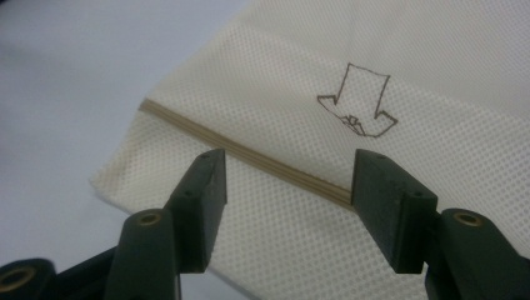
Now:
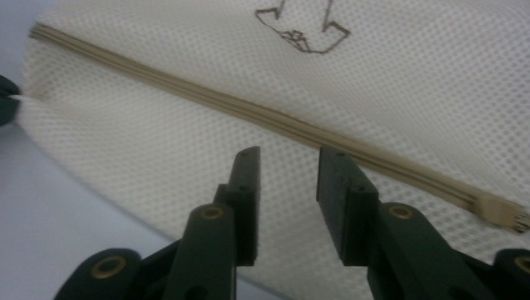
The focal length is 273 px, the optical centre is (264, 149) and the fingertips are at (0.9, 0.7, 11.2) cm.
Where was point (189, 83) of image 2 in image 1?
[256, 153]
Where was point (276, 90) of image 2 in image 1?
[331, 166]
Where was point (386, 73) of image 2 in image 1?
[431, 158]
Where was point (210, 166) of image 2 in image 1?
[266, 224]
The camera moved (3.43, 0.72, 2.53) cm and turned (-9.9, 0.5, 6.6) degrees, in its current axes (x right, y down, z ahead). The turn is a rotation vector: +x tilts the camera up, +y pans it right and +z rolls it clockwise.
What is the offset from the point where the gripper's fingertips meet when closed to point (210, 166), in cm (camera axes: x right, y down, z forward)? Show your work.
Same point in image 1: (266, 224)
Lens distortion: small
With the camera's turn undone = (266, 224) rotated by (9.9, -0.5, -6.6) degrees = (269, 175)
Parallax in x = 269 - 210 = 59 px
Pixels from centre = 269 - 264 = 5 px
Depth = (focal length * move right - pixels from centre * move ahead) / parallax = (273 * 3.43 - 5 * 2.53) / 59 = (936.39 - 12.65) / 59 = 923.74 / 59 = 15.7 cm
Right of the camera = (x - centre x) * depth / focal length = (210 - 264) * 15.7 / 273 = -3.1 cm
Down from the camera = (y - centre y) * depth / focal length = (166 - 149) * 15.7 / 273 = 1.0 cm
From the fingertips = (right, down, depth) - fingertips = (-3.1, 1.0, 15.7) - (0.9, 0.7, 11.2) = (-4.0, 0.3, 4.5) cm
Is that point where the fingertips would close? no
